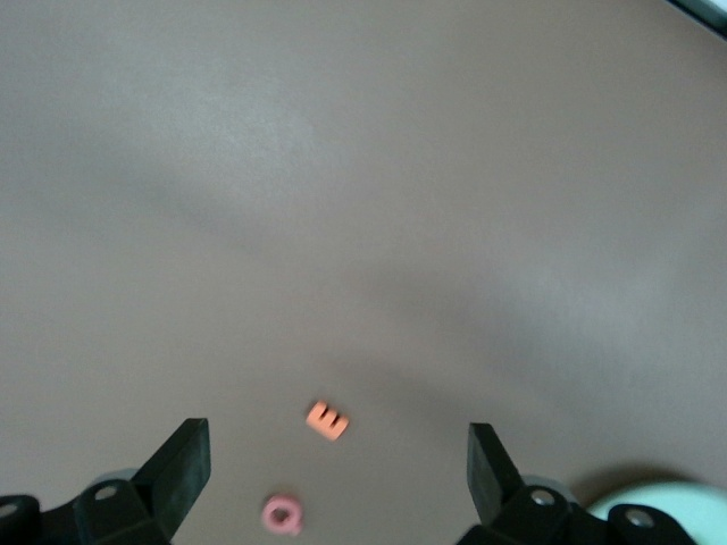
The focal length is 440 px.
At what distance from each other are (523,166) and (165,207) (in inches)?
11.12

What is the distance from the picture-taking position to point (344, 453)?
1.236 feet

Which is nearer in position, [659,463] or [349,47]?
[349,47]

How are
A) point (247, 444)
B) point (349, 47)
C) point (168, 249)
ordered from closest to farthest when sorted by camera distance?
point (349, 47) → point (168, 249) → point (247, 444)

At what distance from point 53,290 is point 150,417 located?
0.130 m

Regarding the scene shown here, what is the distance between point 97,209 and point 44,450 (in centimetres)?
21.4

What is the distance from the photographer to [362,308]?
1.176 ft

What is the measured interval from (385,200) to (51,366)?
0.309 meters

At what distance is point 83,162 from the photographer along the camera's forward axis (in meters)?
0.340

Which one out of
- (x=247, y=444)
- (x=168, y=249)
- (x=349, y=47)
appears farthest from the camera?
(x=247, y=444)

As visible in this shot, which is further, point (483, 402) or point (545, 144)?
point (483, 402)

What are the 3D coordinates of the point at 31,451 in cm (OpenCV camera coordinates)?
(-28.8, 14.9, 37.5)

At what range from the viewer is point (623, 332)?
14.29 inches

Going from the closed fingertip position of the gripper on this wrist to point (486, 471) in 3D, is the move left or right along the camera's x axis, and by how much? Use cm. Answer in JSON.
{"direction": "right", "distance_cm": 4.4}

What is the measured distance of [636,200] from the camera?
13.66 inches

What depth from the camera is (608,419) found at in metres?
0.375

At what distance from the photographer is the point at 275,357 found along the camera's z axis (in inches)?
14.32

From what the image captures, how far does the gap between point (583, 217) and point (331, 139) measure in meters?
0.208

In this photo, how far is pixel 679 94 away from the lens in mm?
335

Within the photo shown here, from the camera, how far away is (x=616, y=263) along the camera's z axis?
0.354 metres

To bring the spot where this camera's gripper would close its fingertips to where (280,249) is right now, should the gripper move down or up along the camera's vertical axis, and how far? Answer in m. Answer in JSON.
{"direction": "up", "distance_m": 0.085}

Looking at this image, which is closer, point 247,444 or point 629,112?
point 629,112

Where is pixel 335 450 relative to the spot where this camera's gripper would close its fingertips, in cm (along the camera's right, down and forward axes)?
(-1.7, 8.6, 21.2)

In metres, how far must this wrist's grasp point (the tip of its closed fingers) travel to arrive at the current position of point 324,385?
0.207

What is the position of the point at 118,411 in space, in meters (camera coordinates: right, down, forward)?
(-0.210, 0.114, 0.370)

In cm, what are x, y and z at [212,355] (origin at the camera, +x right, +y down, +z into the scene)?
(-12.7, 6.5, 36.3)

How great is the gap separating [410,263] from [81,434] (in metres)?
0.315
